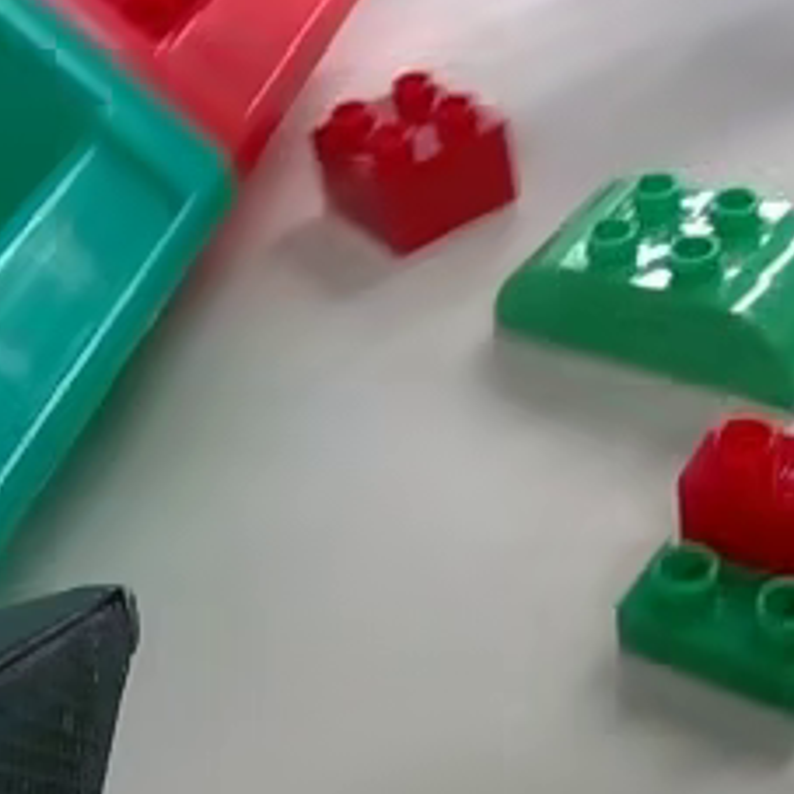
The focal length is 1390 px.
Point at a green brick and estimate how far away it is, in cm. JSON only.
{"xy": [764, 638], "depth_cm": 19.5}
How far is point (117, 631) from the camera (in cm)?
10.0
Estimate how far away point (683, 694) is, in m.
0.204
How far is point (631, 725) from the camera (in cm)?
20.1
